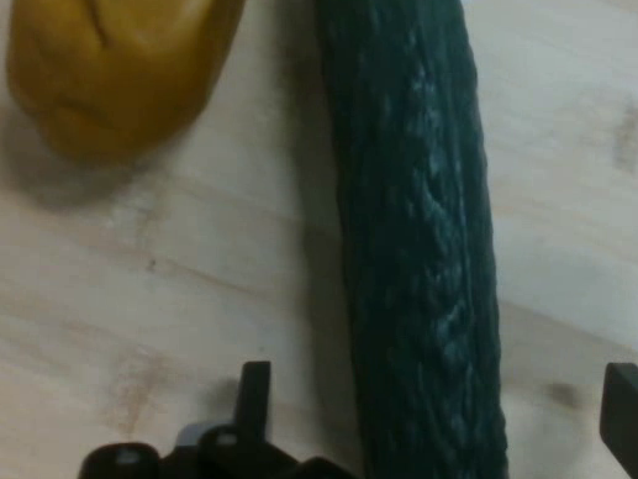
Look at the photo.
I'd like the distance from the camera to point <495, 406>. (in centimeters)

Its depth is about 18.0 cm.

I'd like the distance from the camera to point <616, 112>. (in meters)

It's about 0.221 m away.

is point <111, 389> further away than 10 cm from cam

Yes.

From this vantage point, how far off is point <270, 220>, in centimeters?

21.0 cm, roughly.

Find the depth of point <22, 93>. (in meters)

It's roughly 0.176 m from the lens.

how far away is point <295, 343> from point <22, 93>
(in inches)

Best guess: 3.7 in.

